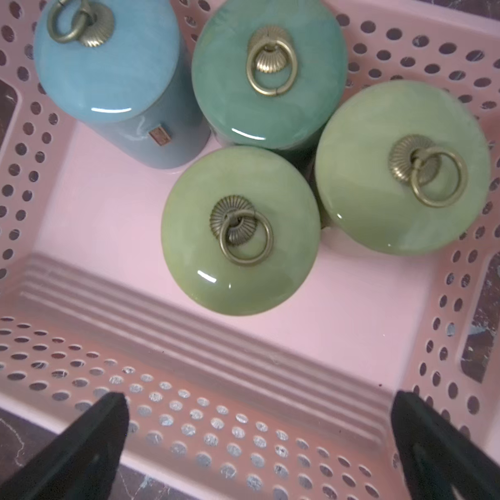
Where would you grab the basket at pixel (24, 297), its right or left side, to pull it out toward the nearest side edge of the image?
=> left
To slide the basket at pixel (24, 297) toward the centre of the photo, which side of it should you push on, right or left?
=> left
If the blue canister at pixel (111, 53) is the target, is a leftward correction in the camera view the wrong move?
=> no
